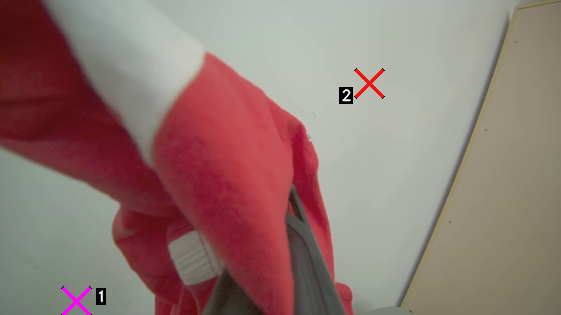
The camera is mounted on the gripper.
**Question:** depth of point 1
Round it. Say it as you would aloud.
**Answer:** Thirty-four centimetres

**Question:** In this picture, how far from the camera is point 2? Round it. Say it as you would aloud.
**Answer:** Forty-nine centimetres

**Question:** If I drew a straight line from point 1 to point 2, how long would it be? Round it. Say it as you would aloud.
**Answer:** Seventy-two centimetres

